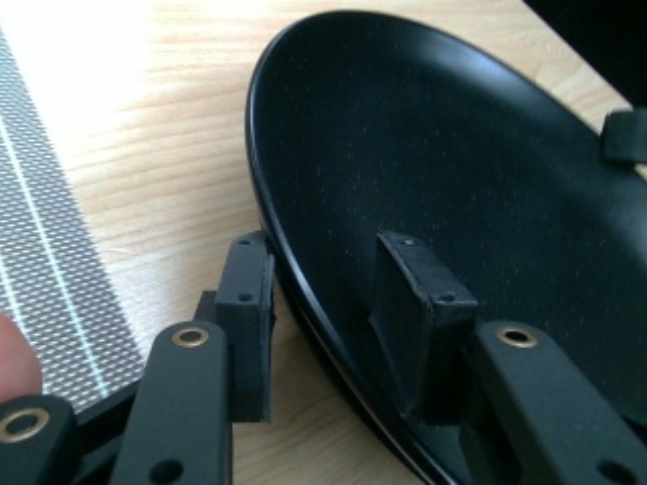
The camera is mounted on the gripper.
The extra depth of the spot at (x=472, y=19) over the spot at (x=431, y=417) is 29.9 centimetres.
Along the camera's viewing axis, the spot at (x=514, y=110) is 22.3 centimetres out.
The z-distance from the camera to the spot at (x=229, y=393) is 6.3 centimetres.
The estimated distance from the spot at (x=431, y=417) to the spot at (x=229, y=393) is 3.8 centimetres.
